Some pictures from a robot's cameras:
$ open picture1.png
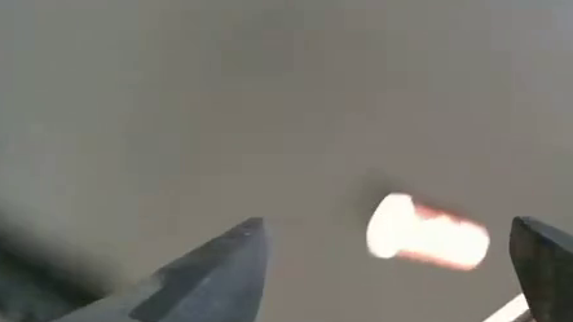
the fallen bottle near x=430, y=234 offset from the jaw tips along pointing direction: 10 centimetres
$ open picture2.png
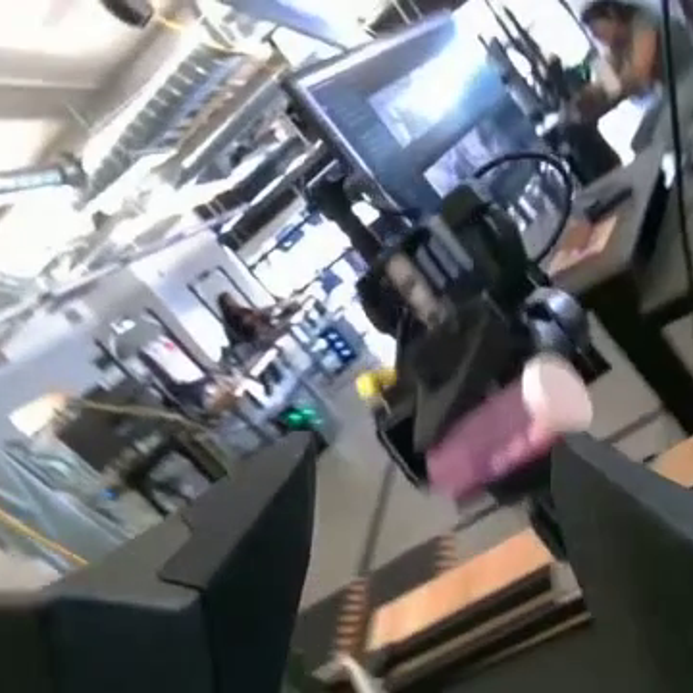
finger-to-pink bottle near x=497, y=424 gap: 15 centimetres
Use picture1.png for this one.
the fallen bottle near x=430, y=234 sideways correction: Right by 3 centimetres
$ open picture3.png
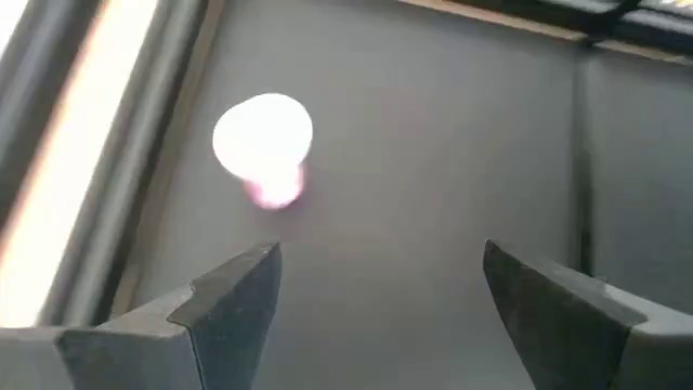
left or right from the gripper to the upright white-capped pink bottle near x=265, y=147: Left
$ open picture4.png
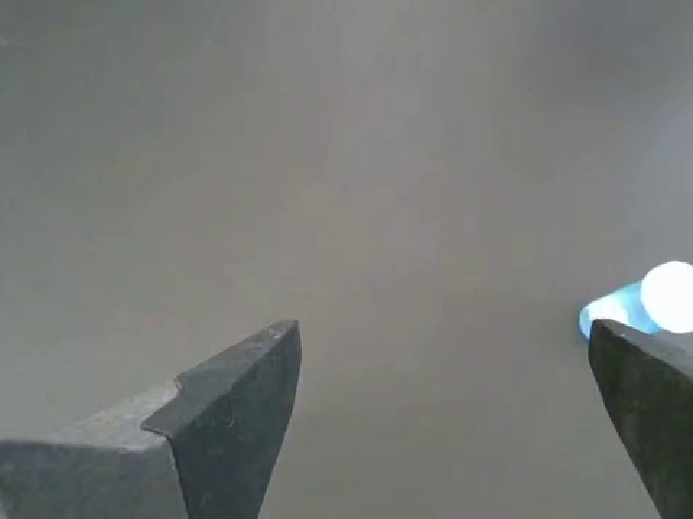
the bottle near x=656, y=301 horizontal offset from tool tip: Right by 9 centimetres
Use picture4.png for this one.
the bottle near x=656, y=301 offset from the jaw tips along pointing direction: 7 centimetres
